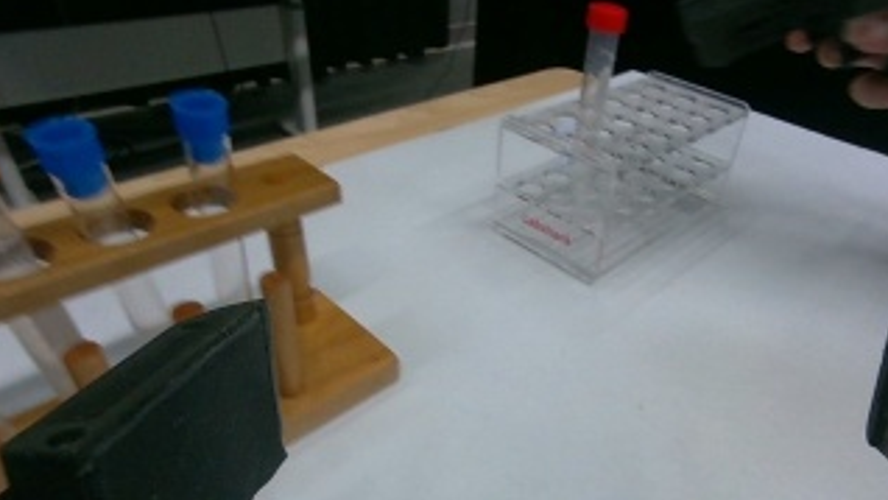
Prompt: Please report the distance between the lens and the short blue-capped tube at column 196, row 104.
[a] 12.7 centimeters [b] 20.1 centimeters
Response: [b]

